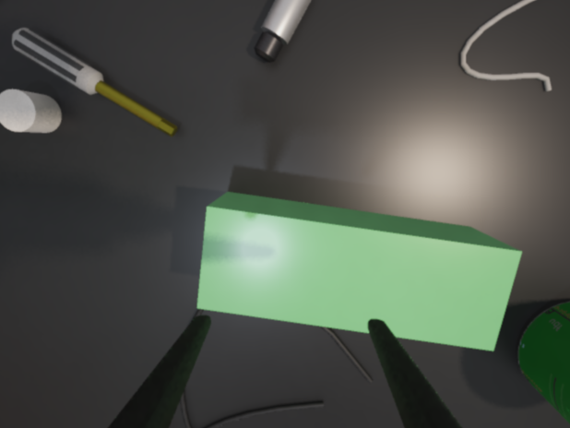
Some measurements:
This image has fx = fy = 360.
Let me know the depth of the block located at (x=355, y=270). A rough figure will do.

8 inches

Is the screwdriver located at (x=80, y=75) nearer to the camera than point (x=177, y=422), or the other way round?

The screwdriver located at (x=80, y=75)

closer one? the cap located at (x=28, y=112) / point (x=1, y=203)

The cap located at (x=28, y=112)

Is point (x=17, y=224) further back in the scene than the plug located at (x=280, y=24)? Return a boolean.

True

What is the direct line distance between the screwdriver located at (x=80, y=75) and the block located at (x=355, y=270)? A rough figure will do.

8 inches

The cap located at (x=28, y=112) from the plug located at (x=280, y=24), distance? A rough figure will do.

6 inches

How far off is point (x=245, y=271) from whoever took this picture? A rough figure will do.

8 inches

